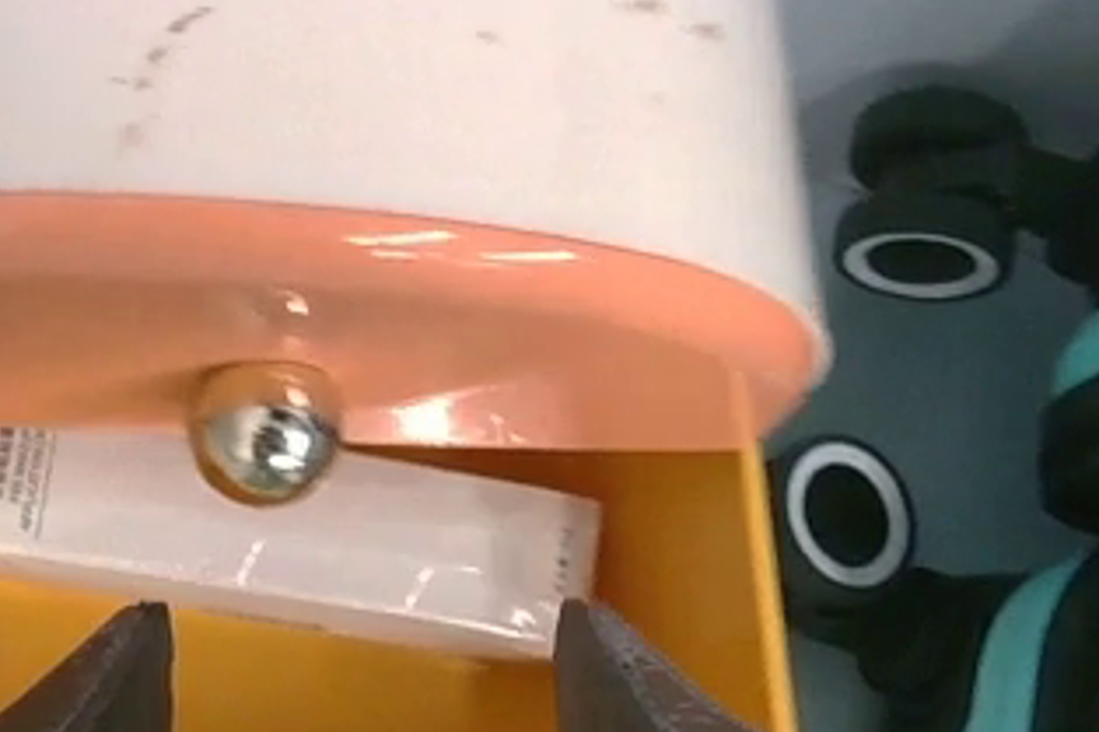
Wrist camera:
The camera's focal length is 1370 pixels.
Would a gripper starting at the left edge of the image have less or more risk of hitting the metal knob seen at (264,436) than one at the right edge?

more

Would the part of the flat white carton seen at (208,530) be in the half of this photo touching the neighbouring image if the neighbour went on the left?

yes

